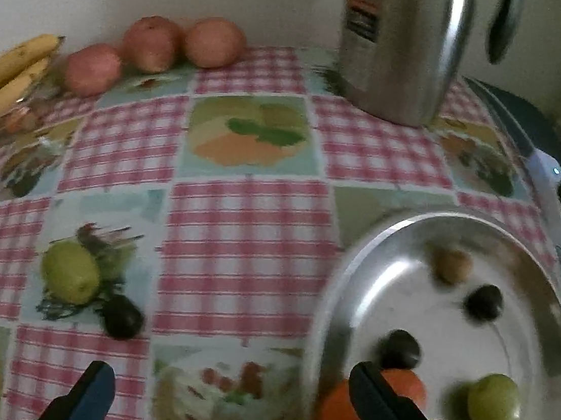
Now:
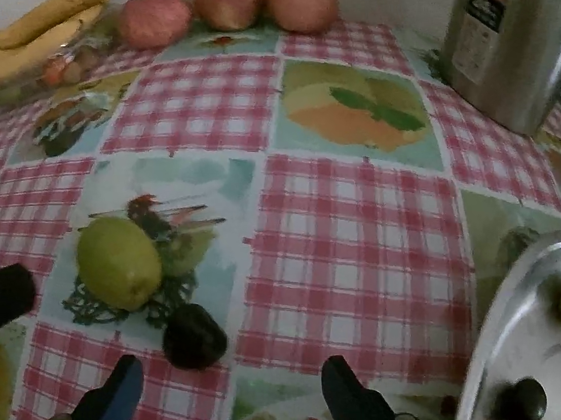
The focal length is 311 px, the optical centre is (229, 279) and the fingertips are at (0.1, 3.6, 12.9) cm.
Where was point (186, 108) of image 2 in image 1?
[116, 151]
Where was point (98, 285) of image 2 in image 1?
[59, 290]
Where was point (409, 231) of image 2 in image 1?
[283, 226]
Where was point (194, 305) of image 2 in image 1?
[120, 295]
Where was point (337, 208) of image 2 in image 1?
[225, 217]
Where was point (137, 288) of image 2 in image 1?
[83, 288]
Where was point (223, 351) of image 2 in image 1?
[144, 327]
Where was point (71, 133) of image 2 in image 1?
[32, 176]
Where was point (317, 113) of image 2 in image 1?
[214, 143]
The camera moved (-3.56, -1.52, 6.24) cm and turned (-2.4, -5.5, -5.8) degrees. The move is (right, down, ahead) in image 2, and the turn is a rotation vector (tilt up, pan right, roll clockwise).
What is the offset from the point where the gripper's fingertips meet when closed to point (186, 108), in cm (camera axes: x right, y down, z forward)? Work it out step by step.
Match in image 1: (116, 151)
Lens distortion: too large to triangulate
Estimated depth ≈ 20.1 cm
Right of the camera ≈ -3.2 cm
Down from the camera ≈ -12.6 cm
From the fingertips = (right, down, depth) − fingertips = (-3.2, -12.6, 20.1) − (0.1, 3.6, 12.9) = (-3.3, -16.2, 7.2) cm
Between the fingers? no
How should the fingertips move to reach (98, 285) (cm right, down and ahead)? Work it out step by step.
Match in image 1: (59, 290)
Lens distortion: too large to triangulate
Estimated depth ≈ 13.1 cm
Right of the camera ≈ -5.9 cm
Down from the camera ≈ 0.2 cm
From the fingertips = (right, down, depth) − fingertips = (-5.9, 0.2, 13.1) − (0.1, 3.6, 12.9) = (-6.0, -3.4, 0.2) cm
Between the fingers? no
